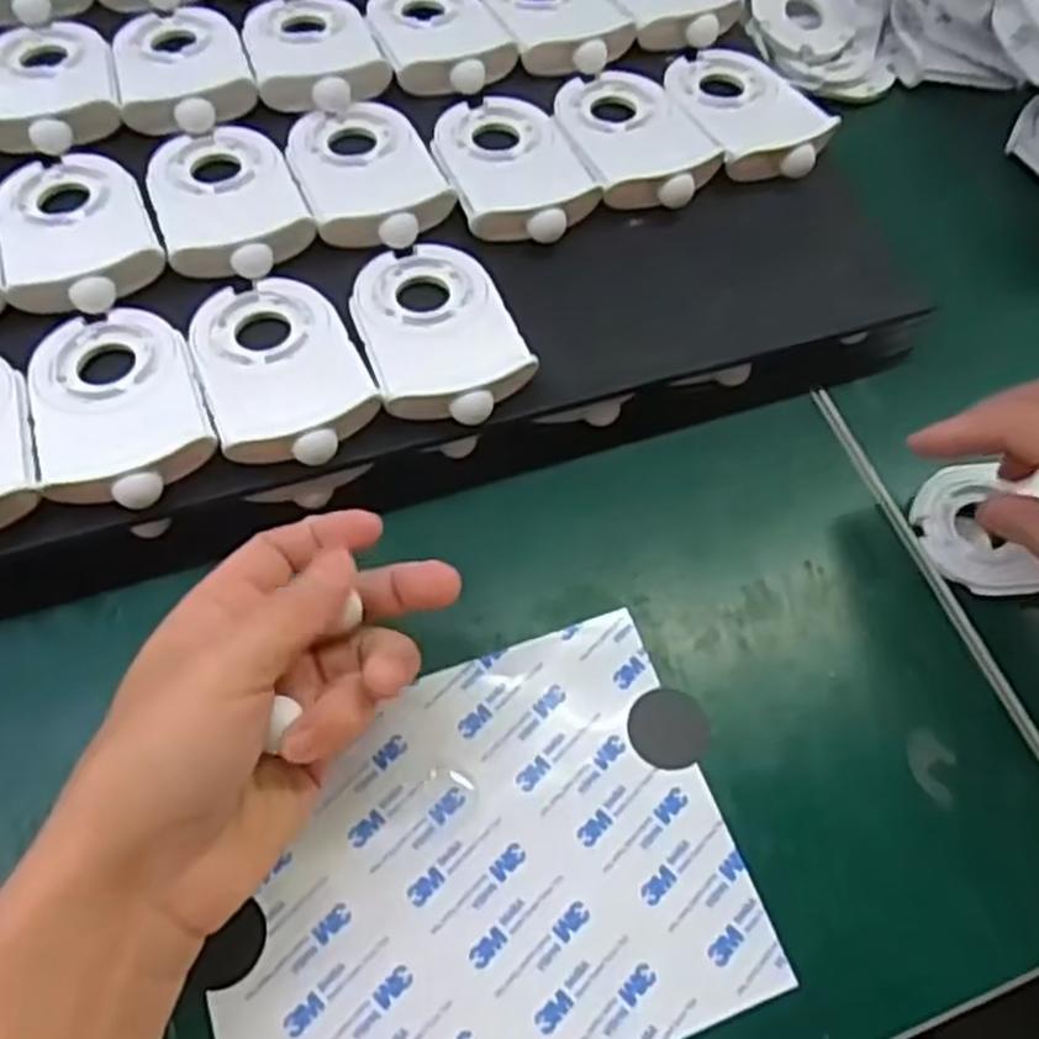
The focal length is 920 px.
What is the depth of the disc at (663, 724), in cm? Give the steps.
Endpoints: (627, 729), (710, 729)
True span: about 3.0 cm
Apparent span = 710 - 627 = 83 px
Depth = focal length * true span / apparent span = 920 * 3.0 / 83 = 33.3 cm
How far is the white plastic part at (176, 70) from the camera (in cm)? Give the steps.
Endpoints: (116, 77), (253, 77)
True span: about 6.3 cm
Apparent span = 253 - 116 = 137 px
Depth = focal length * true span / apparent span = 920 * 6.3 / 137 = 42.3 cm
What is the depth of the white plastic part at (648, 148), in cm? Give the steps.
Endpoints: (568, 81), (686, 203)
True span: about 7.8 cm
Apparent span = sqrt((686 - 568)^2 + (203 - 81)^2) = 170 px
Depth = focal length * true span / apparent span = 920 * 7.8 / 170 = 42.2 cm
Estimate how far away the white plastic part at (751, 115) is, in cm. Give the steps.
Endpoints: (671, 63), (812, 168)
True span: about 8.1 cm
Apparent span = sqrt((812 - 671)^2 + (168 - 63)^2) = 176 px
Depth = focal length * true span / apparent span = 920 * 8.1 / 176 = 42.3 cm
